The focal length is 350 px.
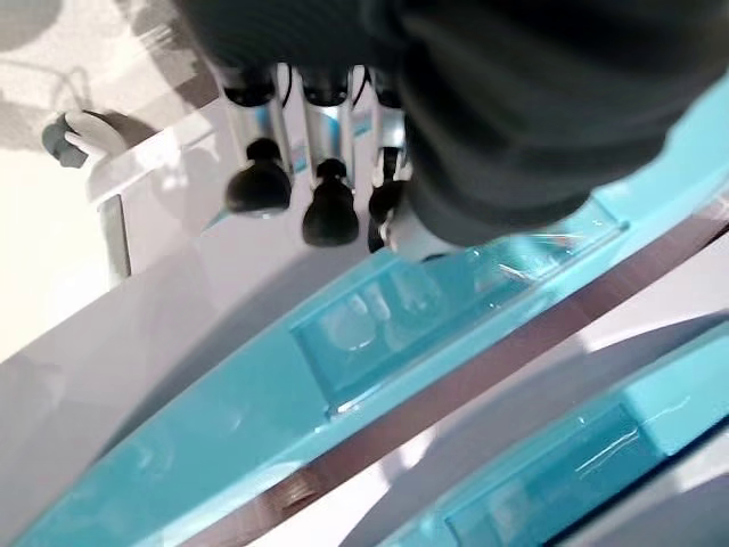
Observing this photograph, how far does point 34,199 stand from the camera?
58.1 centimetres

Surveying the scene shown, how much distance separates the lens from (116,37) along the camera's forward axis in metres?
0.490

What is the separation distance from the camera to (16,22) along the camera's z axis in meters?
0.440

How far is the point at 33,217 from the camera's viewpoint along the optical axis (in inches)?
23.48

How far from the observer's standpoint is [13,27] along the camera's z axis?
44.2 cm
